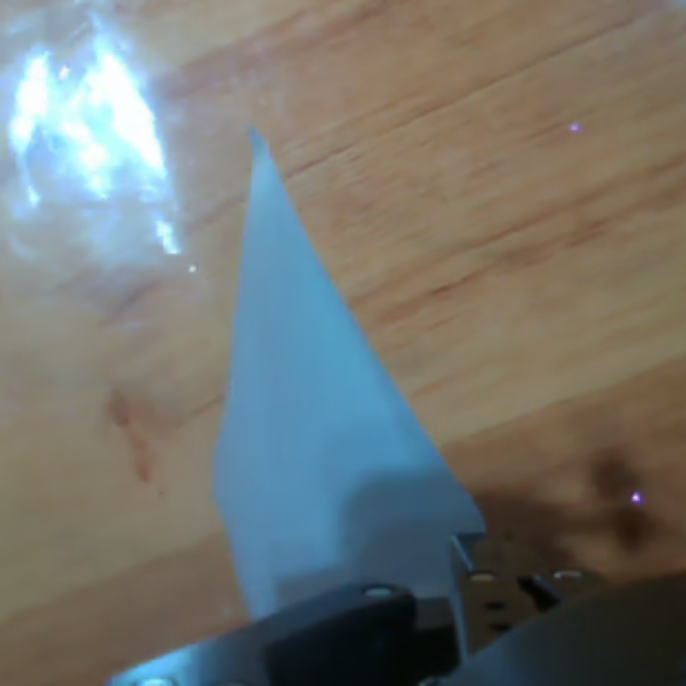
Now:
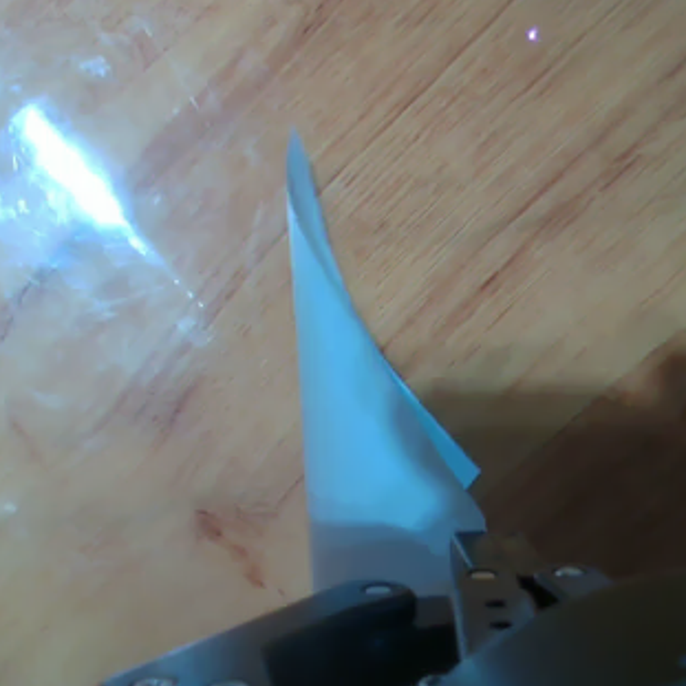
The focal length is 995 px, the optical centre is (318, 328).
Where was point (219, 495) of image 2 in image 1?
[141, 387]
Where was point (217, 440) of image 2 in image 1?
[157, 338]
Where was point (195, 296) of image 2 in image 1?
[181, 208]
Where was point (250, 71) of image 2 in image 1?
[301, 32]
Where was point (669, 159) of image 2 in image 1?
[633, 242]
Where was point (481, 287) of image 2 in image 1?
[434, 292]
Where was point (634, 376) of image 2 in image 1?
[538, 417]
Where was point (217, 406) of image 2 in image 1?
[167, 309]
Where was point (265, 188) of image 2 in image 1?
[278, 137]
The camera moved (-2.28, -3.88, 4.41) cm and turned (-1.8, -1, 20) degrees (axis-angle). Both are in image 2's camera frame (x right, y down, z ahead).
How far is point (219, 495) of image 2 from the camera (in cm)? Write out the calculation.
Same point in image 1: (141, 387)
Lens distortion: small
Corrected for the turn = (141, 387) rotated by (1.8, 1, -20) degrees = (184, 410)
Disparity in y = 410 − 495 = -85 px
Pixels from centre = 410 − 328 = 82 px
Depth = (focal length × move down − pixels from centre × move ahead) ÷ disparity = (995 × (-3.88) − 82 × 4.41) ÷ (-85) = (-3860.6 − 361.62) ÷ (-85) = -4222.22 ÷ (-85) = 49.7 cm
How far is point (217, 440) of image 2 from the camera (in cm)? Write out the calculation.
Same point in image 1: (157, 338)
Lens distortion: small
Corrected for the turn = (157, 338) rotated by (1.8, 1, -20) degrees = (182, 359)
Disparity in y = 359 − 440 = -81 px
Pixels from centre = 359 − 328 = 31 px
Depth = (focal length × move down − pixels from centre × move ahead) ÷ disparity = (995 × (-3.88) − 31 × 4.41) ÷ (-81) = (-3860.6 − 136.71) ÷ (-81) = -3997.31 ÷ (-81) = 49.3 cm
